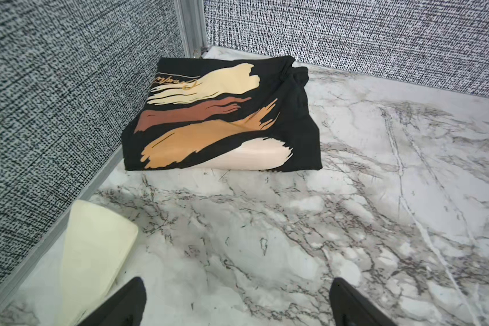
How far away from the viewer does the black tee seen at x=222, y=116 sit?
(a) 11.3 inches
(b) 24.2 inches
(a)

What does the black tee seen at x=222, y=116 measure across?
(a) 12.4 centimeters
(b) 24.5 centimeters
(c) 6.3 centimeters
(b)

